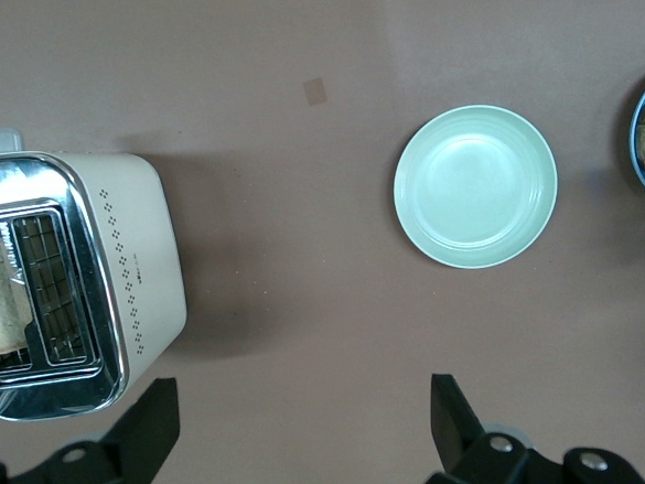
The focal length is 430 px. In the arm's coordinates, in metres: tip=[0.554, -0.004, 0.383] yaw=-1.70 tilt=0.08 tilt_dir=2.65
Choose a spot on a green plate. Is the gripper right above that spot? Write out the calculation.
Green plate: at (476, 183)
Spot straight below the gripper: (335, 222)
Gap right in the image ≈ 0.179 m
Gap up in the image ≈ 0.046 m
Image right, in the arm's axes = (cos(yaw), sin(yaw)) = (cos(-1.70), sin(-1.70)) = (-0.129, -0.992)
Image up, in the arm's axes = (-sin(yaw), cos(yaw)) = (0.992, -0.129)
Move = gap right * image right + gap up * image up = 0.179 * (-0.129, -0.992) + 0.046 * (0.992, -0.129) = (0.023, -0.184) m
New position = tip + move = (0.554, -0.004) + (0.023, -0.184) = (0.577, -0.188) m
Length of the move = sqrt(0.023^2 + (-0.184)^2) = 0.185 m
Lined up (within 0.02 m)? 0.185 >= 0.02, so no
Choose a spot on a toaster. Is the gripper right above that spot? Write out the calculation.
Toaster: at (77, 244)
Spot straight below the gripper: (335, 222)
Gap right in the image ≈ -0.222 m
Gap up in the image ≈ 0.015 m (measured parallel to the ground, though from here the point appears below the landing spot)
Image right, in the arm's axes = (cos(yaw), sin(yaw)) = (cos(-1.70), sin(-1.70)) = (-0.129, -0.992)
Image up, in the arm's axes = (-sin(yaw), cos(yaw)) = (0.992, -0.129)
Move = gap right * image right + gap up * image up = -0.222 * (-0.129, -0.992) + 0.015 * (0.992, -0.129) = (0.044, 0.218) m
New position = tip + move = (0.554, -0.004) + (0.044, 0.218) = (0.598, 0.214) m
Length of the move = sqrt(0.044^2 + 0.218^2) = 0.222 m
Lined up (within 0.02 m)? 0.222 >= 0.02, so no
